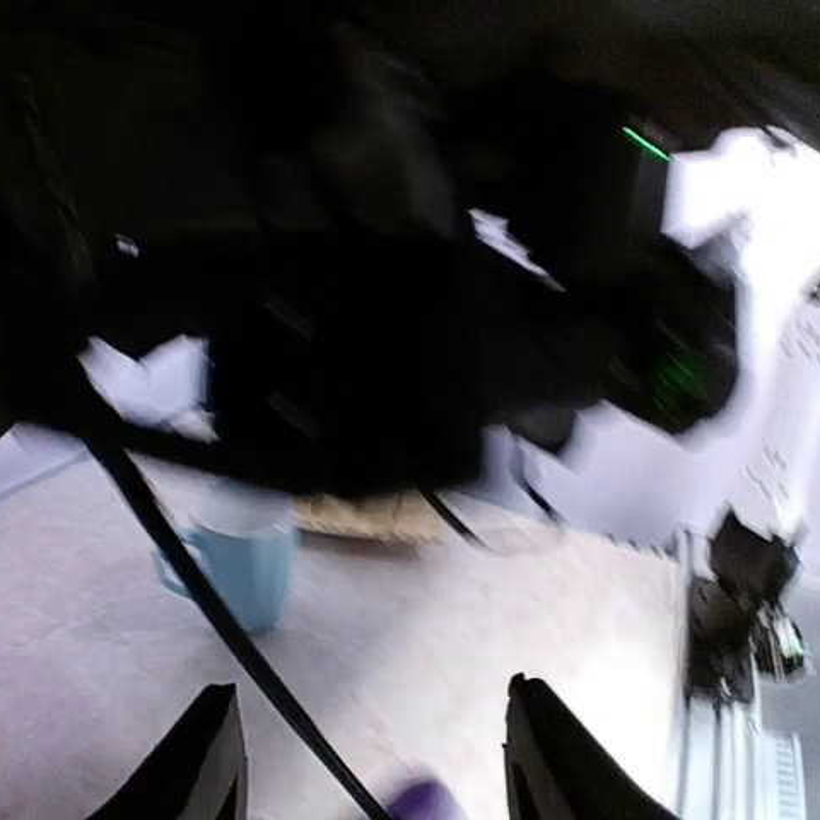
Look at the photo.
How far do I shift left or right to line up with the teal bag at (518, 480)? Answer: Not visible
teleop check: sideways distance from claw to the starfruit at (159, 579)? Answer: Not found
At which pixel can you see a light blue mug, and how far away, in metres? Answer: (238, 573), 0.440 metres
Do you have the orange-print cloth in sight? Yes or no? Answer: No
